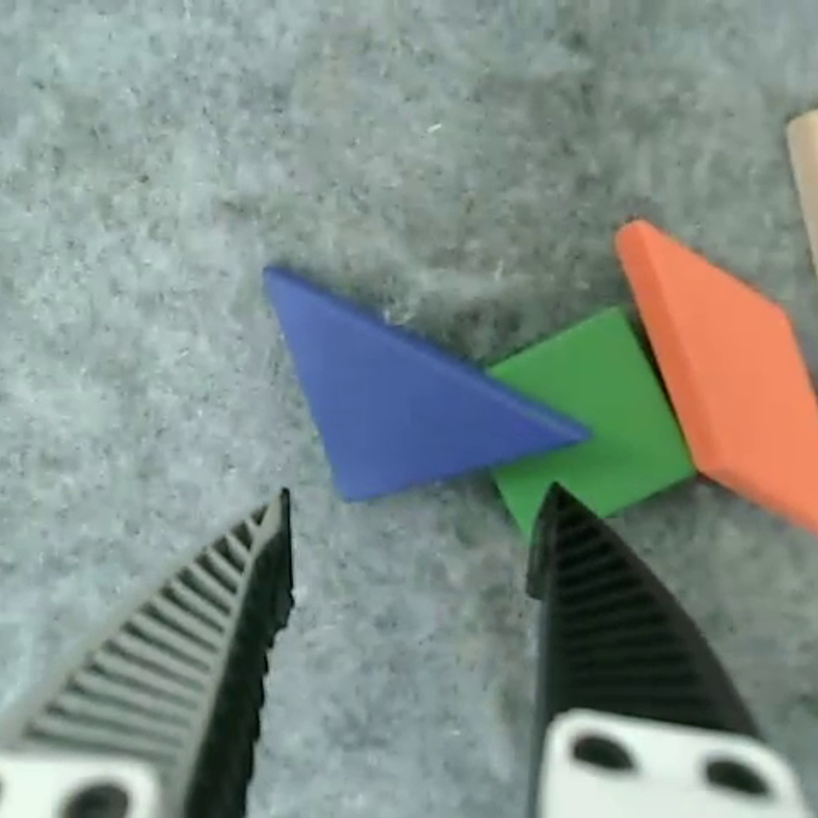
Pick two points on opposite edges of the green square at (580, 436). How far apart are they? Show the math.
Actual size ≈ 3.6 cm
Opposite edges: (542, 341), (612, 515)
Size in the image = √((612 - 542)² + (515 - 341)²) = 188 px
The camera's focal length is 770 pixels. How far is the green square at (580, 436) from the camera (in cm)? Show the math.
Depth = focal length × actual size / size in the image = 770 × 3.6 / 188 = 14.7 cm
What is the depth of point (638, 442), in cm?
14.5
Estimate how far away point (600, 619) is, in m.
0.098
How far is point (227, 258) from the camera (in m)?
0.156
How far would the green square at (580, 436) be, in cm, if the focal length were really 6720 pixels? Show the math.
Depth = focal length × actual size / size in the image = 6720 × 3.6 / 188 = 128.7 cm
